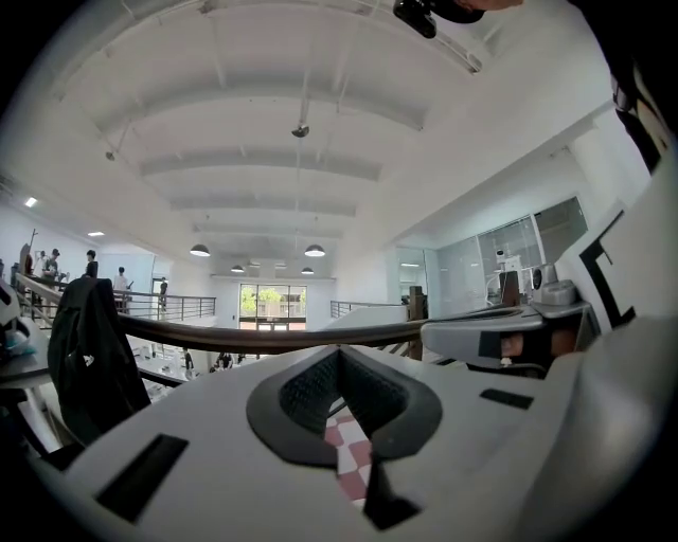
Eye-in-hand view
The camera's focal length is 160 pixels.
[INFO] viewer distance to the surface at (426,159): 1.856m
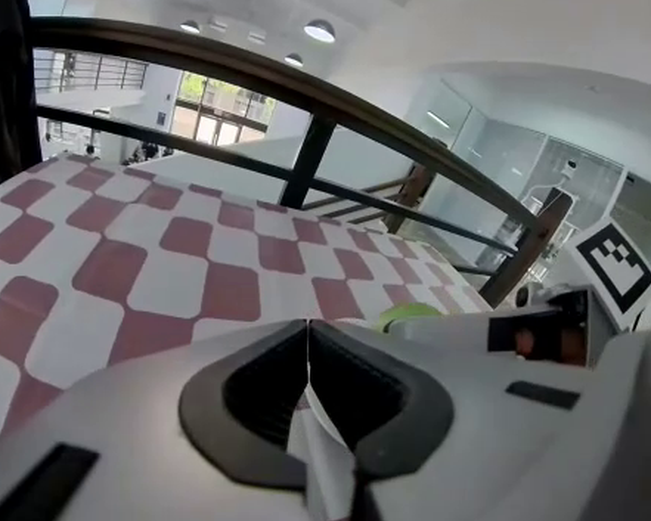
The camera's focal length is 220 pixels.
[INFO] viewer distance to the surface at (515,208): 0.832m
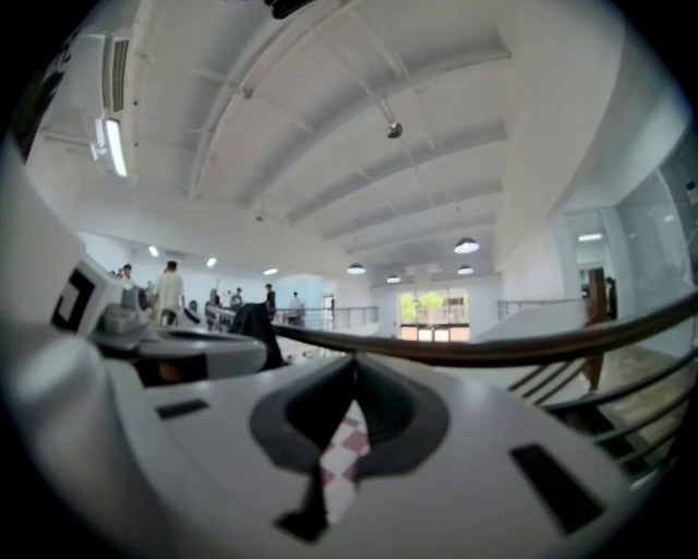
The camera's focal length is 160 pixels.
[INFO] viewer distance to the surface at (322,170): 2.842m
